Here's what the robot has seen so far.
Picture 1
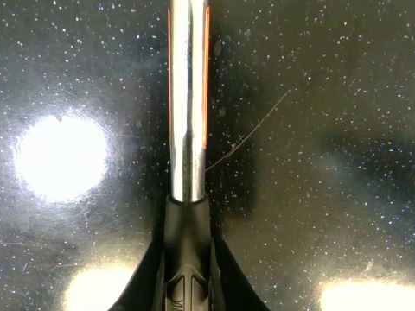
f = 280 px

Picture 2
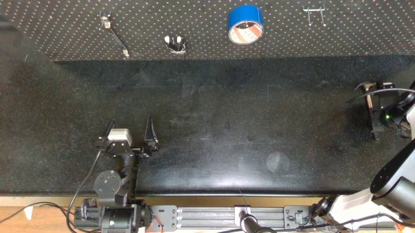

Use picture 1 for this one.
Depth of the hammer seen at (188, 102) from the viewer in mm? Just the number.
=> 78
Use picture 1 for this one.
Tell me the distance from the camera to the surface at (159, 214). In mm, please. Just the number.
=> 94
